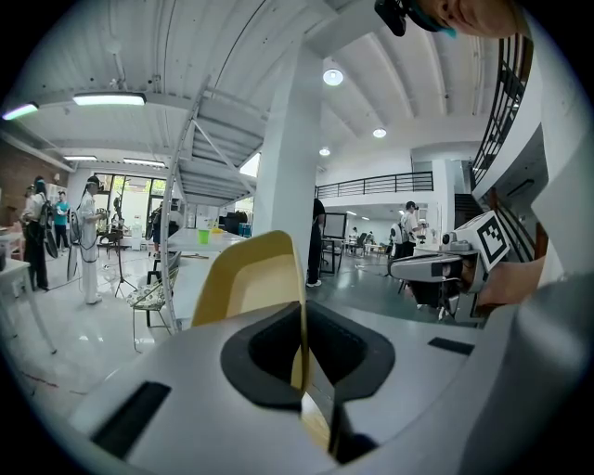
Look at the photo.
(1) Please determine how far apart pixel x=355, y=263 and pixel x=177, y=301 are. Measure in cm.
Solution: Around 422.3 cm.
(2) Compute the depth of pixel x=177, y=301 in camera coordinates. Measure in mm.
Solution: Around 713 mm.
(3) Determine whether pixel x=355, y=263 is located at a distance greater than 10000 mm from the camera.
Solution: No.
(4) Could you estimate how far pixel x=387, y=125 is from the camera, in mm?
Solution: Around 5014 mm.
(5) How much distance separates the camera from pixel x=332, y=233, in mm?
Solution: Around 2465 mm.
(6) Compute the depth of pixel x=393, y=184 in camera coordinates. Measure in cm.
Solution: Around 548.1 cm.
